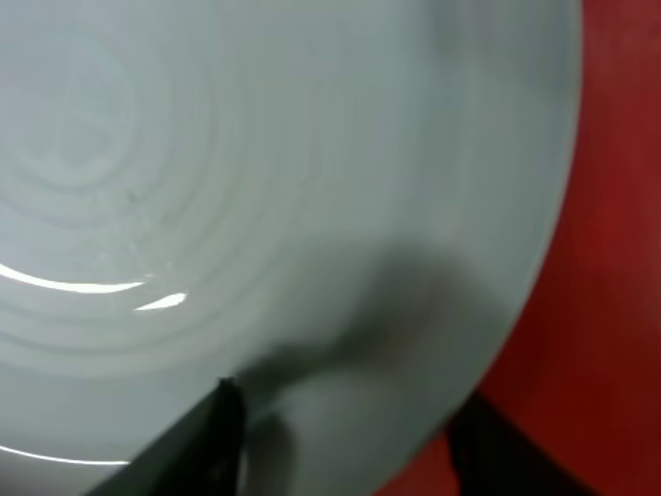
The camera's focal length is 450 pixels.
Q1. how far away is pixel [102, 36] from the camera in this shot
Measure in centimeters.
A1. 9.9

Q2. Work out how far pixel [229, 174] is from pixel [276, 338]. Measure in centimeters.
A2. 3.8

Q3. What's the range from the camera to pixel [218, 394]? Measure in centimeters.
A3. 8.5

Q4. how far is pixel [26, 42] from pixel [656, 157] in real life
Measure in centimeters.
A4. 14.0

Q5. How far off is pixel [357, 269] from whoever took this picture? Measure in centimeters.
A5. 9.7

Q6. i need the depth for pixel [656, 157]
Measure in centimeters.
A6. 9.3

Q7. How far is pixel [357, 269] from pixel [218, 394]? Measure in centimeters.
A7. 3.7

